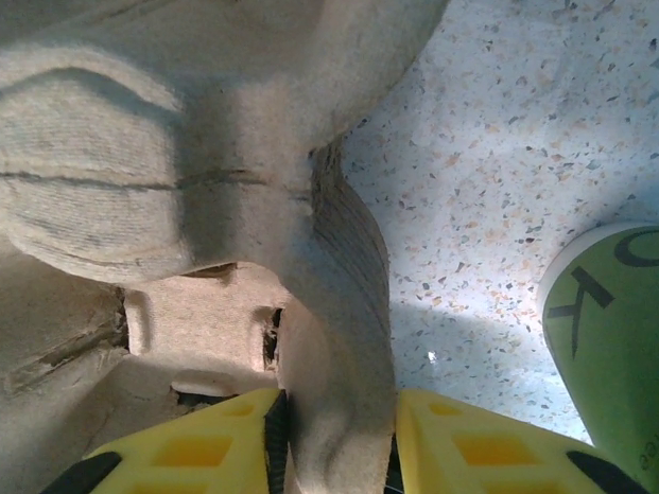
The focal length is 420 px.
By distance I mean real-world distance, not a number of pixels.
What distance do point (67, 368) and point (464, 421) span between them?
0.10 metres

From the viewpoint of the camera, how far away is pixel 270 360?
0.12m

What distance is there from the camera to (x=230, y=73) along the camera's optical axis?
0.06m

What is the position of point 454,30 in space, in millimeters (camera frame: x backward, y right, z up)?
(-136, 41, 71)

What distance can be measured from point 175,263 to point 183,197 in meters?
0.01

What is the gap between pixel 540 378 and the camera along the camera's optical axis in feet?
0.59

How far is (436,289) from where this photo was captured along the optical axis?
0.557 ft

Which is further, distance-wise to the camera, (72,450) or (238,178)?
(72,450)

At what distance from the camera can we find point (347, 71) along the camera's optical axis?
5.6cm

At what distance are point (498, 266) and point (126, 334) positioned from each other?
0.442ft

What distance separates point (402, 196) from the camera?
15.8cm

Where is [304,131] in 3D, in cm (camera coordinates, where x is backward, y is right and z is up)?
(-6.1, -0.4, 1.7)

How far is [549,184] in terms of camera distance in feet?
0.49

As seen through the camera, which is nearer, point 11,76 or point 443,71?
point 11,76

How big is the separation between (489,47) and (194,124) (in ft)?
0.38

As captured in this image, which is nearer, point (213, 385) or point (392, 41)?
point (392, 41)

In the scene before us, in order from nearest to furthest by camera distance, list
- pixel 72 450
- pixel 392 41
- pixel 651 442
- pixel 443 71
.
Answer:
pixel 392 41 < pixel 651 442 < pixel 72 450 < pixel 443 71

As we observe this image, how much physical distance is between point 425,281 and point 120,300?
0.11m

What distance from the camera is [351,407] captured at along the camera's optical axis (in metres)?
0.08

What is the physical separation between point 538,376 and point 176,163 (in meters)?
0.18

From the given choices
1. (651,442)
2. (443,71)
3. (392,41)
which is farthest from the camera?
(443,71)

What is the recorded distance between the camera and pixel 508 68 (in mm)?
139

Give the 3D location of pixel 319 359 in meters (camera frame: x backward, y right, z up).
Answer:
(-0.084, -0.002, -0.023)
